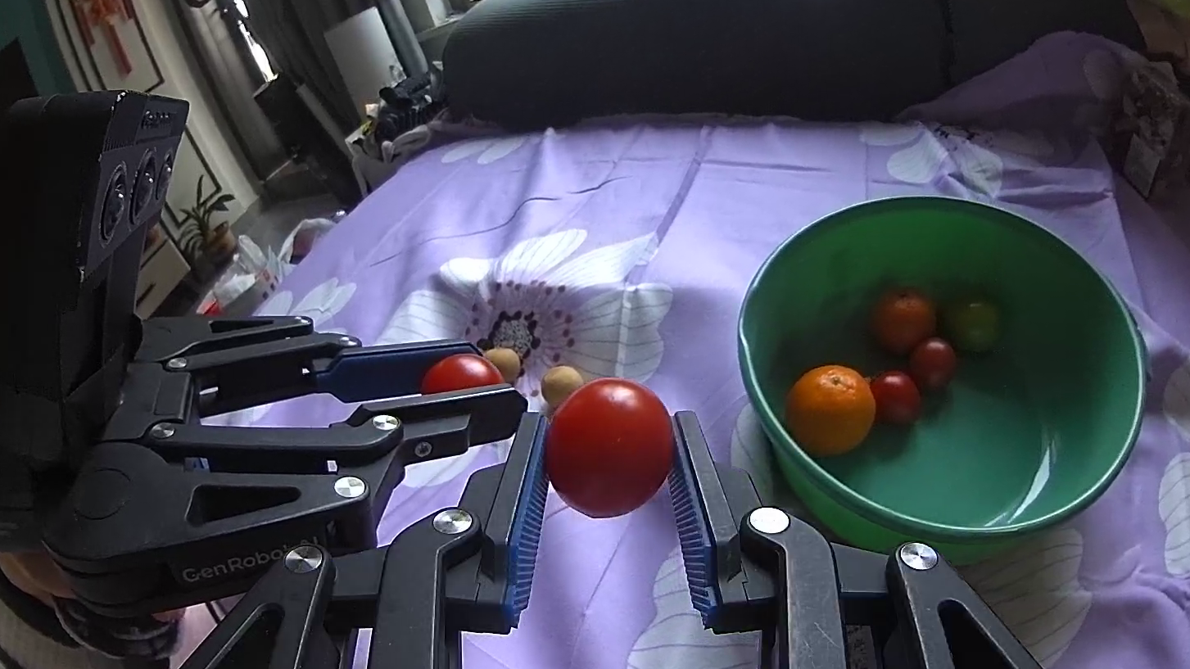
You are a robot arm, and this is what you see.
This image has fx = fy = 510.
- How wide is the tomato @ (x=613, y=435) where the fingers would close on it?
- 29 mm.
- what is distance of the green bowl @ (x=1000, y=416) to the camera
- 207 mm.
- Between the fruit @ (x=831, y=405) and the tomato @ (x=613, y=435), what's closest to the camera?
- The tomato.
